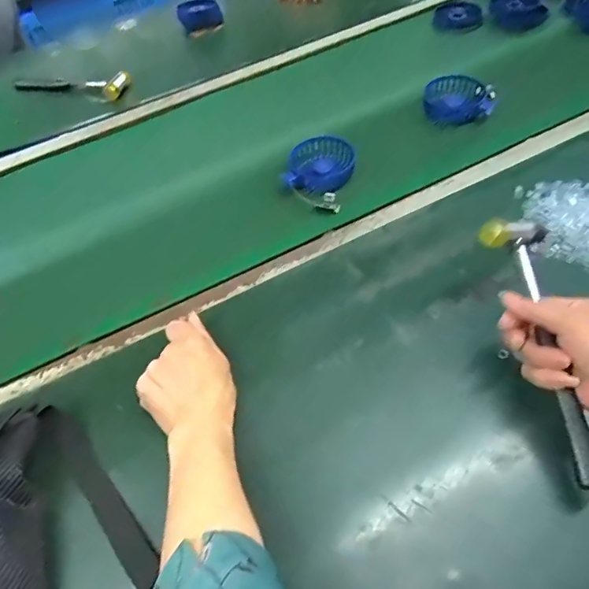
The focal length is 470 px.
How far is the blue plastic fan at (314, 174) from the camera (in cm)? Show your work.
Edge pixels: (340, 137), (314, 208)
True size ~ 10.4 cm
Apparent size = sqrt((340 - 314)**2 + (208 - 137)**2) = 76 px
Distance = focal length * true size / apparent size = 470 * 10.4 / 76 = 64.3 cm
